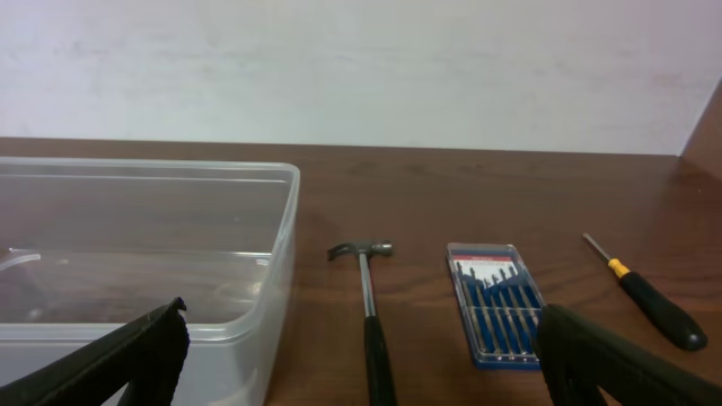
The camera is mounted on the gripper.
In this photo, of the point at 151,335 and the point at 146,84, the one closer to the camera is the point at 151,335.
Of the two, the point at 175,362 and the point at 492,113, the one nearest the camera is the point at 175,362.
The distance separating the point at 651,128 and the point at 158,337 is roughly 0.76 m.
